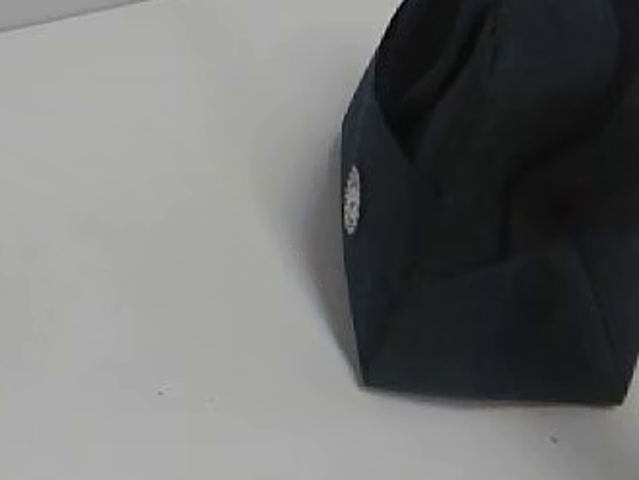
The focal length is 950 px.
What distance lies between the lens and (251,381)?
1.478ft

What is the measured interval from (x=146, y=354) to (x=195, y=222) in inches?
3.72

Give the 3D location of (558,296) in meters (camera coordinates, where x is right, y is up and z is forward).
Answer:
(0.104, -0.024, 0.437)

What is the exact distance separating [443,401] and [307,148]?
0.188m

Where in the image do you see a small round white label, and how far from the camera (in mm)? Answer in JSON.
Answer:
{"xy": [352, 201], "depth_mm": 465}

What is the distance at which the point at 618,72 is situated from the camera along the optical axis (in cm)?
40.0

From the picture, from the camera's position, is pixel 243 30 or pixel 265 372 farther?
pixel 243 30

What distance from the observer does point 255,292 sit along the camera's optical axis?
490mm

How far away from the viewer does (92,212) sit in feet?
1.723

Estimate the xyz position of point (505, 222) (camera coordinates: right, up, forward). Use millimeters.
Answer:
(79, 8, 421)

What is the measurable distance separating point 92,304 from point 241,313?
0.076m

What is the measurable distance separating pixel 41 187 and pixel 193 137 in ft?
0.321

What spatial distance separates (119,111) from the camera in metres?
0.592

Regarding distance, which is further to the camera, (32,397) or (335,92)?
(335,92)

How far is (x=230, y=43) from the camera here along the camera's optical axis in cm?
65.3

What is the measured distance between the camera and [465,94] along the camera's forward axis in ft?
1.298

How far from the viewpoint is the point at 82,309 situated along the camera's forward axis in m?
0.475
